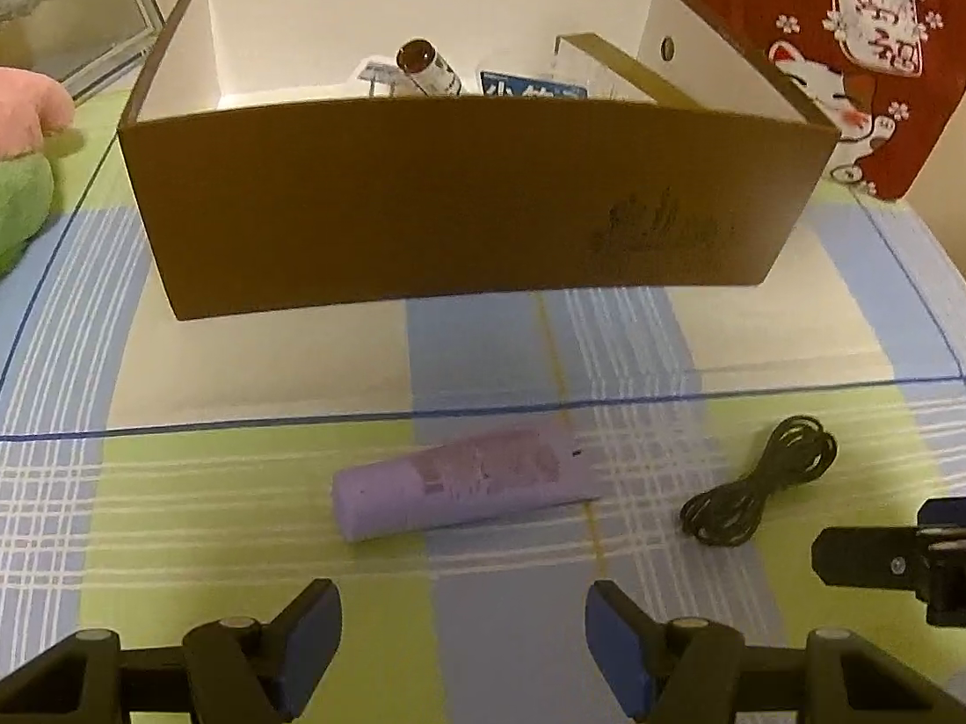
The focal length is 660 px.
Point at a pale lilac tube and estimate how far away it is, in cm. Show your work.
Location: (533, 464)
Endpoints: (455, 441), (469, 521)
Span in pixels = √((469 - 455)² + (521 - 441)²) = 81 px
Real span ≈ 3.3 cm
Depth = focal length · real span / span in pixels = 660 · 3.3 / 81 = 26.9 cm
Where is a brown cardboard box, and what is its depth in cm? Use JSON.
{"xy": [279, 190], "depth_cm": 25.7}
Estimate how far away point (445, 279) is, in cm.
32.5
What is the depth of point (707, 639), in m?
0.092
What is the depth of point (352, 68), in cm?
44.0
